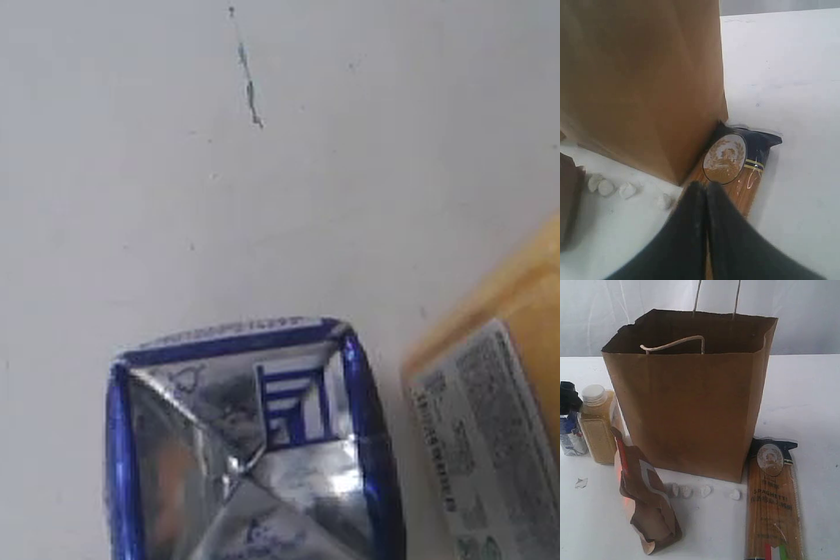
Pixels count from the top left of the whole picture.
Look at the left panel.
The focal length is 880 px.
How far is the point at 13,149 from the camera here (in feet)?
0.884

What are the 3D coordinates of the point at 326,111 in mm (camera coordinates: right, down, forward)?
(15, -54, 280)

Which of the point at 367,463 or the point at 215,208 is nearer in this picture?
the point at 367,463

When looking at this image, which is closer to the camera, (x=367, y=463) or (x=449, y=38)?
(x=367, y=463)

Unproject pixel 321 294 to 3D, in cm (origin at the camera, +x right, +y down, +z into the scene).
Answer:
(1.2, 0.4, 26.3)

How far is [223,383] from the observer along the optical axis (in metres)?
0.152

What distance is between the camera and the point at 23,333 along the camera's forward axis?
25.4 cm

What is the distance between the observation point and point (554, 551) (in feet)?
0.484

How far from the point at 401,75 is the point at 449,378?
0.431ft

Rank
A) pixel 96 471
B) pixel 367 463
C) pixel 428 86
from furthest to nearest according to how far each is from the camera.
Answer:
1. pixel 428 86
2. pixel 96 471
3. pixel 367 463

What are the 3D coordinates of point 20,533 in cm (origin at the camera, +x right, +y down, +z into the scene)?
(-7.0, 6.8, 23.8)

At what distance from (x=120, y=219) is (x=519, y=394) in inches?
5.93

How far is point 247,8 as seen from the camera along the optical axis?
11.38 inches

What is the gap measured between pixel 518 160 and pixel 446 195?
0.087 feet

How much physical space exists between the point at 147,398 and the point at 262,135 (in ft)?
0.467

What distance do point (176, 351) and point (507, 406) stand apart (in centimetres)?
5.8

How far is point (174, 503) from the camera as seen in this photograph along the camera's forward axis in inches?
5.79

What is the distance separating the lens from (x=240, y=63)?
28.3 centimetres

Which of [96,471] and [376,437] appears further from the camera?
[96,471]

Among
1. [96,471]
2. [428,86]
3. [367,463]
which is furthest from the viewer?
[428,86]

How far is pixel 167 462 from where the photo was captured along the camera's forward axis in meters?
0.149

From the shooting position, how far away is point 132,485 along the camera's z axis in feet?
0.484
